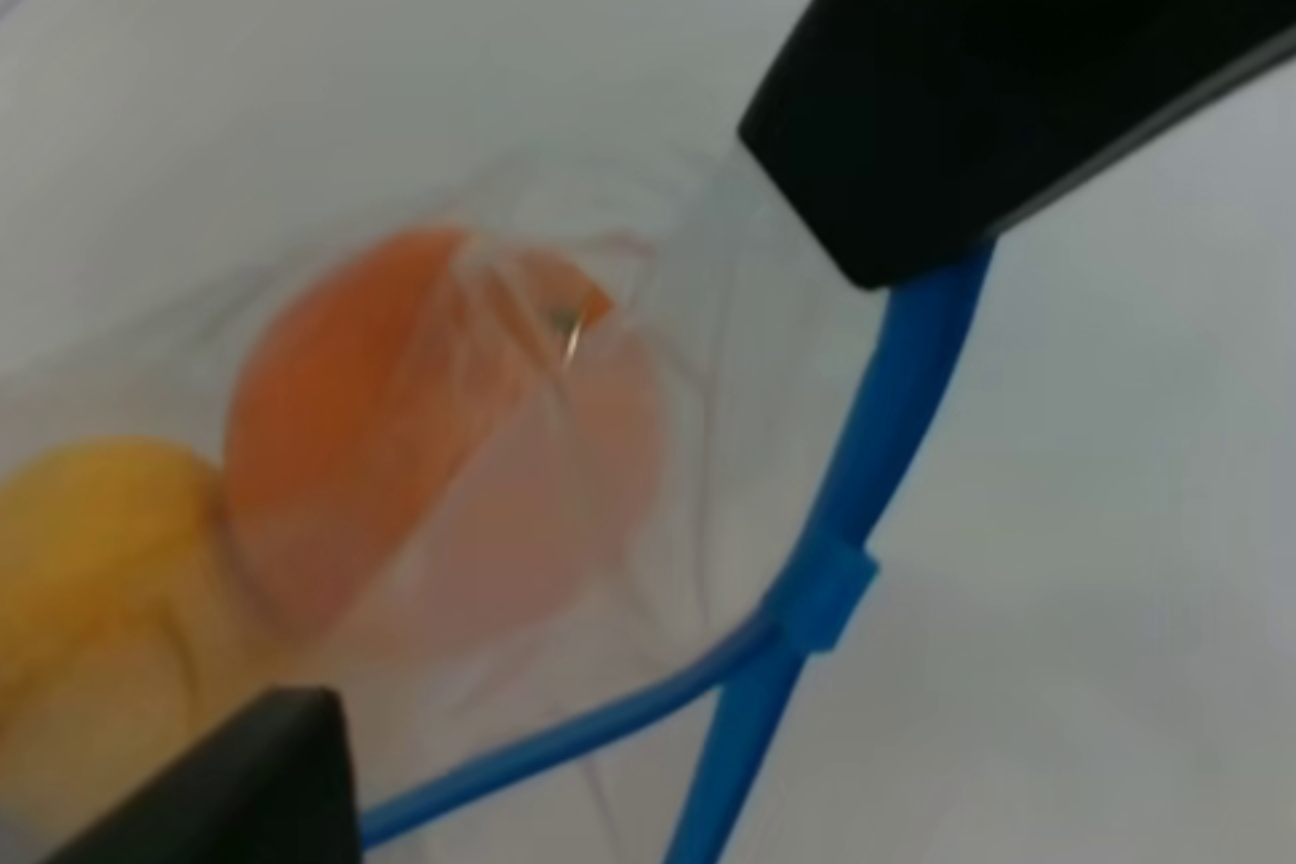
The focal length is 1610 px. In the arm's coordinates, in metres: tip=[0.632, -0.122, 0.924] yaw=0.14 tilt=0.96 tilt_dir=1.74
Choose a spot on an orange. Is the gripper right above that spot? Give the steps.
Orange: at (449, 433)
Where the gripper would land: below the image
Offset right in the image ≈ -0.090 m
Offset up in the image ≈ 0.146 m
Image right, in the arm's axes = (cos(yaw), sin(yaw)) = (cos(0.14), sin(0.14)) = (0.990, 0.140)
Image up, in the arm's axes = (-sin(yaw), cos(yaw)) = (-0.140, 0.990)
Move = offset right × image right + offset up × image up = -0.090 × (0.990, 0.140) + 0.146 × (-0.140, 0.990) = (-0.110, 0.132) m
New position = tip + move = (0.632, -0.122) + (-0.110, 0.132) = (0.522, 0.010) m
Length of the move = √((-0.110)² + 0.132²) = 0.172 m
Lined up (within 0.02 m)? 0.172 ≥ 0.02, so no
